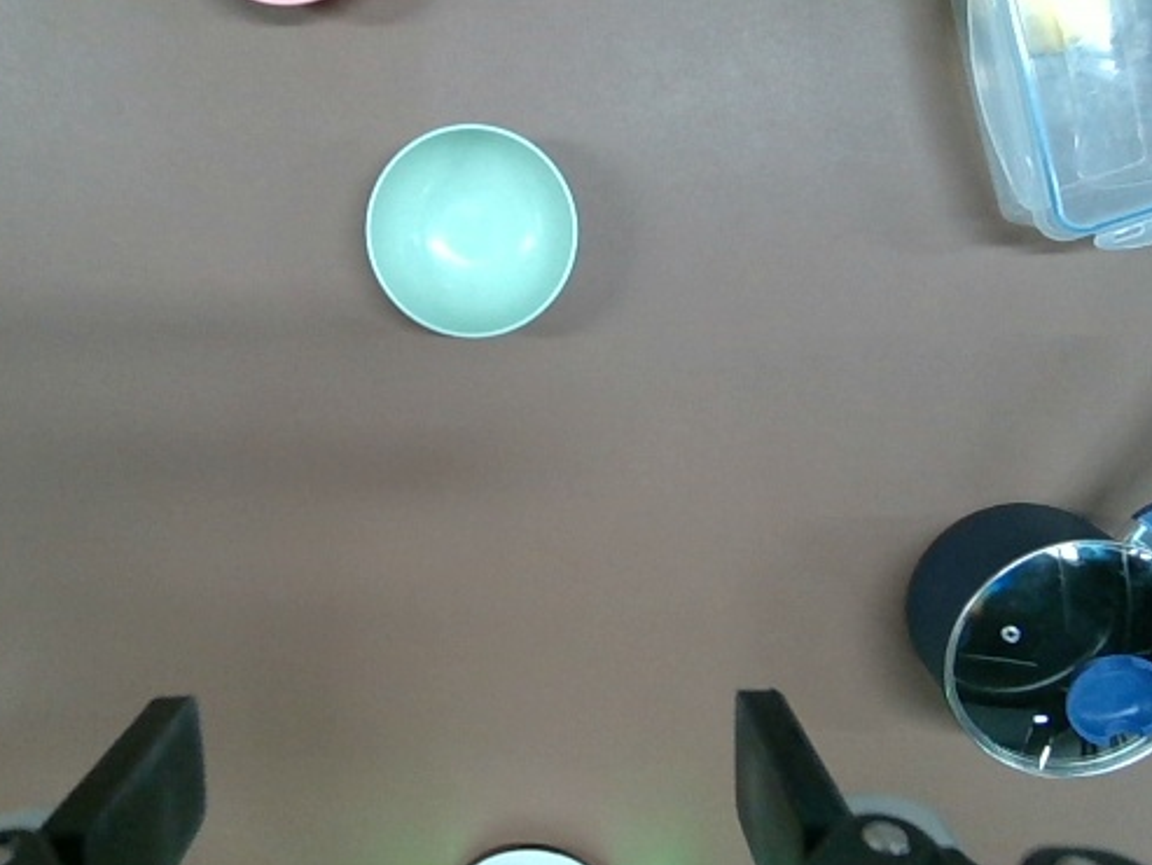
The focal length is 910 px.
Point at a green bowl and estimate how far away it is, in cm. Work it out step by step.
Pixel: (470, 220)
Opposite edges: (472, 125), (472, 337)
Apparent span = 337 - 125 = 212 px
Physical span ≈ 13.8 cm
Depth = focal length × physical span / apparent span = 910 × 13.8 / 212 = 59.2 cm
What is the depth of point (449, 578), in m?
0.687
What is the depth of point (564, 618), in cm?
69.1
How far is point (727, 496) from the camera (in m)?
0.666
